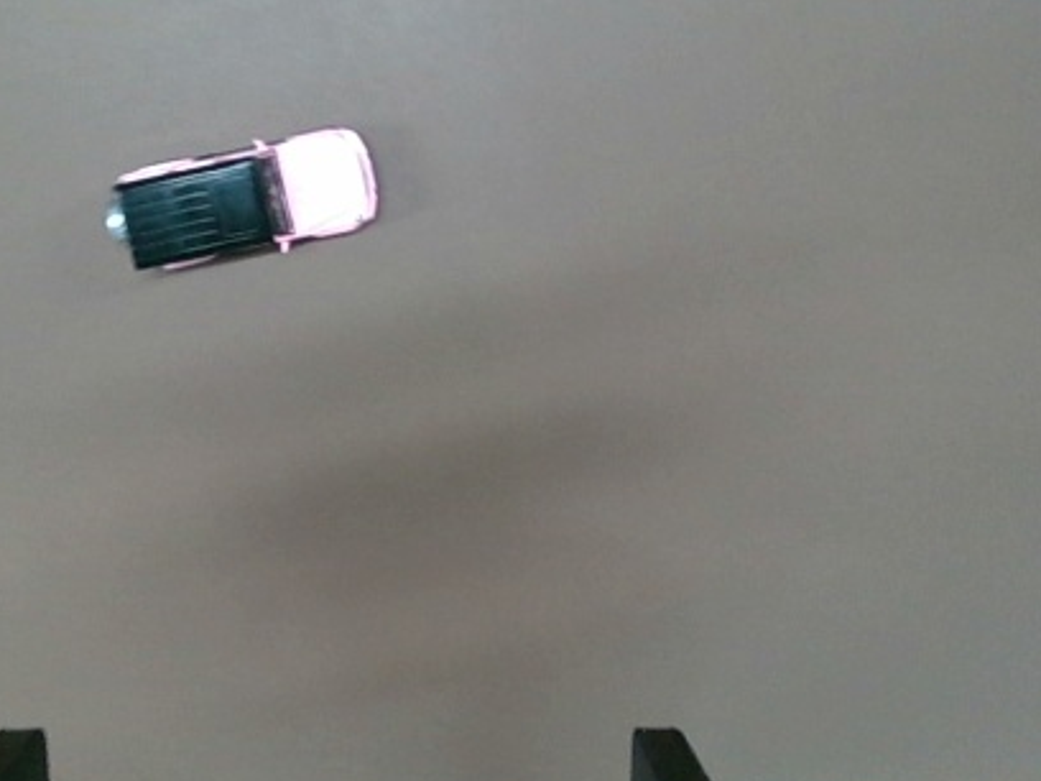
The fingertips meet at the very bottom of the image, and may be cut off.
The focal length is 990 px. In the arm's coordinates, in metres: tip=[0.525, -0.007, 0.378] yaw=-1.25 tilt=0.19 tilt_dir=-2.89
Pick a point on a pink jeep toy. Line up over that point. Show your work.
Pink jeep toy: at (246, 205)
Going straight down, the gripper lands at: (395, 294)
Error right in the picture ≈ -0.071 m
Error up in the picture ≈ 0.054 m
Picture right, in the arm's axes = (cos(yaw), sin(yaw)) = (cos(-1.25), sin(-1.25)) = (0.315, -0.949)
Picture up, in the arm's axes = (-sin(yaw), cos(yaw)) = (0.949, 0.315)
Move = error right × picture right + error up × picture up = -0.071 × (0.315, -0.949) + 0.054 × (0.949, 0.315) = (0.029, 0.084) m
Goal = tip + move = (0.525, -0.007) + (0.029, 0.084) = (0.554, 0.077) m
Length of the move = √(0.029² + 0.084²) = 0.089 m
Lined up before the move (within 0.02 m)? 0.089 ≥ 0.02, so no
